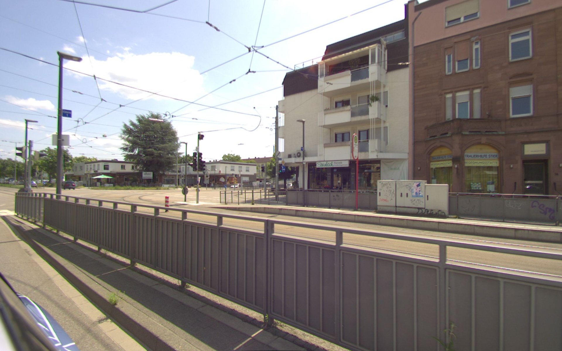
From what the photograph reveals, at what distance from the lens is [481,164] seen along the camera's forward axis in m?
18.9

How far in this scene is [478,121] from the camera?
1831 centimetres

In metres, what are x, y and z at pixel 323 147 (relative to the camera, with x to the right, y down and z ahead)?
(3.95, -2.22, 24.56)

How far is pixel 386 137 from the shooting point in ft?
75.4

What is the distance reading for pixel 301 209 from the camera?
13106 mm

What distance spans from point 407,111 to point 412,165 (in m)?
4.02

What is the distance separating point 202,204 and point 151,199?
4.28 metres

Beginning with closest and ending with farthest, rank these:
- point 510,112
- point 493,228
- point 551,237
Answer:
point 551,237, point 493,228, point 510,112

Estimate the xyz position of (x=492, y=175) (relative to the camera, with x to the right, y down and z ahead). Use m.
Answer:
(13.61, 0.09, 18.40)

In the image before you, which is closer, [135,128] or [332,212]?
[332,212]

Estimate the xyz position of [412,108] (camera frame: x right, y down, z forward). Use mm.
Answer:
(10063, -4726, 21552)

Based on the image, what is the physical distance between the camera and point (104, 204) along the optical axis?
568 inches

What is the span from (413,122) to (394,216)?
13370 millimetres

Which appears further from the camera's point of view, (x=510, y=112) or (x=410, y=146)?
(x=410, y=146)

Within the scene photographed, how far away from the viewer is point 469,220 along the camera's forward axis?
9180 millimetres

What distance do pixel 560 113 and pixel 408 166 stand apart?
8.61 meters

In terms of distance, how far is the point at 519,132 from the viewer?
17.6 m

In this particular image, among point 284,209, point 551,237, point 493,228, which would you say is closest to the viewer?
point 551,237

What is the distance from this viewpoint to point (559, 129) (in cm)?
1652

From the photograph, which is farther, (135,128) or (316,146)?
(135,128)

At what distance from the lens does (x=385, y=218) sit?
1061 cm

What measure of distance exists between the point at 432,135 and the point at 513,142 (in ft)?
14.7

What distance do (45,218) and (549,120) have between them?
23968 millimetres
